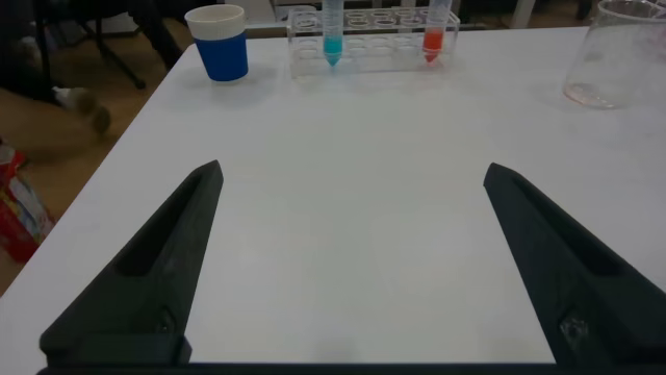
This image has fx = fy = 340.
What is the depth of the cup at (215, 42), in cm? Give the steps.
Physical size ~ 6.4 cm
Endpoints: (195, 44), (244, 41)
Apparent size = sqrt((244 - 195)**2 + (44 - 41)**2) = 49 px
Depth = focal length * physical size / apparent size = 340 * 6.4 / 49 = 44.4 cm
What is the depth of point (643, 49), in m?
0.360
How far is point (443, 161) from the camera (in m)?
0.357
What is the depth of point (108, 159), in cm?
37.2
